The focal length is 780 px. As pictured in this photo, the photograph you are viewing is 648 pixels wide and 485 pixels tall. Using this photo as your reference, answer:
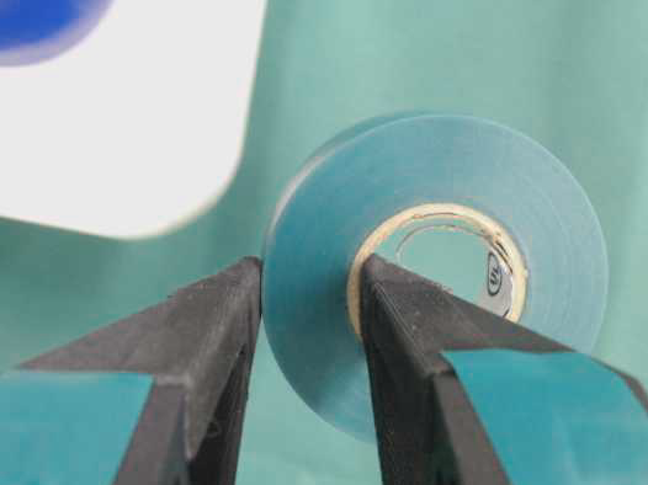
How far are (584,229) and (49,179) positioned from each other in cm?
17.1

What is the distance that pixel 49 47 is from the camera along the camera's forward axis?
0.24 m

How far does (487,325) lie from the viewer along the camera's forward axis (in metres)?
0.10

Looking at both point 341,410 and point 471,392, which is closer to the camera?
point 471,392

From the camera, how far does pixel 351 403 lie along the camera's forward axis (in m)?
0.15

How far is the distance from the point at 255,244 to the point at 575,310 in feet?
0.43

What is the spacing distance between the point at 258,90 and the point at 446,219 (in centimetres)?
13.4

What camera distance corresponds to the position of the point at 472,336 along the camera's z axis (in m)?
0.10

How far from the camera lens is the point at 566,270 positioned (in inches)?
5.73

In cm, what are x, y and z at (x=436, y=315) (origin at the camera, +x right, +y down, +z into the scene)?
(1.5, 1.0, 10.7)

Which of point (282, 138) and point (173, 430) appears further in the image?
point (282, 138)

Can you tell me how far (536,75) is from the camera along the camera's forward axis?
0.904 feet

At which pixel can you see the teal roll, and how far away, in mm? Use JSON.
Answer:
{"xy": [444, 169], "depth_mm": 141}

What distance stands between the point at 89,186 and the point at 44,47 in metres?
0.04

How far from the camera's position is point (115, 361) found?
95 mm

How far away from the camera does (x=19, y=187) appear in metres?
0.25

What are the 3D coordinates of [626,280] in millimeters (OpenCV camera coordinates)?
(104, 13, 275)

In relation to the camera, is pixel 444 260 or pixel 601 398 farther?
pixel 444 260
